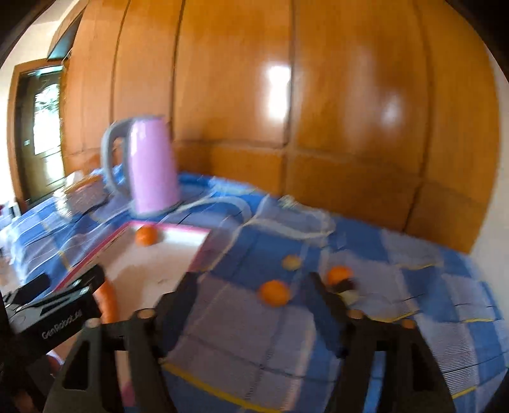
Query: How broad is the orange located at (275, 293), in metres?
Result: Width-wise, the orange located at (275, 293) comes in at 0.041m.
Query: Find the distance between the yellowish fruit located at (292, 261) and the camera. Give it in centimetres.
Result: The camera is separated from the yellowish fruit located at (292, 261) by 31.3cm.
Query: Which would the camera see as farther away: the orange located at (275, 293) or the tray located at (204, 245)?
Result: Comparing the tray located at (204, 245) and the orange located at (275, 293), the more distant object is the tray.
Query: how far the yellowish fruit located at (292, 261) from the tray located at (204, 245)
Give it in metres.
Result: The distance separating the yellowish fruit located at (292, 261) and the tray located at (204, 245) is roughly 0.146m.
